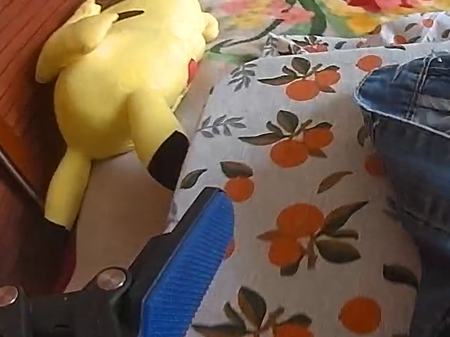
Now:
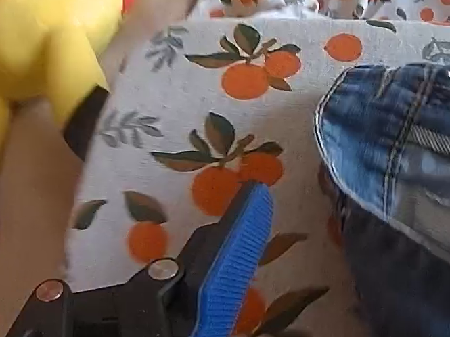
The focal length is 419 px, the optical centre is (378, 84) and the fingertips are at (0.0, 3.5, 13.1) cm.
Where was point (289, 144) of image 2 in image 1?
[336, 121]
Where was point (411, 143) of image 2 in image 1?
[418, 106]
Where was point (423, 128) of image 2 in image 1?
[426, 95]
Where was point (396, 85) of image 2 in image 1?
[405, 71]
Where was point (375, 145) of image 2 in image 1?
[395, 109]
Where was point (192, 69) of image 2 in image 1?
[263, 87]
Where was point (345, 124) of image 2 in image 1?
[373, 98]
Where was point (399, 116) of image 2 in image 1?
[409, 89]
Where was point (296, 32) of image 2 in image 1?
[335, 59]
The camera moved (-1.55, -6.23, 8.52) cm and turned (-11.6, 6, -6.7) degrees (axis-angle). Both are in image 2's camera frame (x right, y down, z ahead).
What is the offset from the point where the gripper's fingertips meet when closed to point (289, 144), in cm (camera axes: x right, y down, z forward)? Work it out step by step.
Same point in image 1: (336, 121)
Lens distortion: small
Without the rotation = (336, 121) rotated by (11.6, -6, 6.7) degrees = (292, 28)
Disparity in y = 28 - 144 = -116 px
Pixels from centre = 28 - 84 = -56 px
Depth = (focal length * move down - pixels from centre * move ahead) / disparity = (419 * (-6.23) - (-56) * 8.52) / (-116) = (-2610.37 - (-477.12)) / (-116) = -2133.25 / (-116) = 18.4 cm
Right of the camera = (x - centre x) * depth / focal length = (289 - 378) * 18.4 / 419 = -3.9 cm
Down from the camera = (y - centre y) * depth / focal length = (144 - 84) * 18.4 / 419 = 2.6 cm
Offset = (right, down, depth) - fingertips = (-3.9, 2.6, 18.4) - (0.0, 3.5, 13.1) = (-3.9, -0.9, 5.3) cm
If I closed now, would that point be between the fingertips? no
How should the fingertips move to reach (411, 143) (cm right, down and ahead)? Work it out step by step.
Same point in image 1: (418, 106)
Lens distortion: small
Without the rotation = (418, 106) rotated by (11.6, -6, 6.7) degrees = (376, 23)
Disparity in y = 23 - 143 = -120 px
Pixels from centre = 23 - 84 = -61 px
Depth = (focal length * move down - pixels from centre * move ahead) / disparity = (419 * (-6.23) - (-61) * 8.52) / (-120) = (-2610.37 - (-519.72)) / (-120) = -2090.65 / (-120) = 17.4 cm
Right of the camera = (x - centre x) * depth / focal length = (411 - 378) * 17.4 / 419 = 1.4 cm
Down from the camera = (y - centre y) * depth / focal length = (143 - 84) * 17.4 / 419 = 2.5 cm
Offset = (right, down, depth) - fingertips = (1.4, 2.5, 17.4) - (0.0, 3.5, 13.1) = (1.4, -1.0, 4.3) cm
If I closed now, would that point be between the fingertips? no
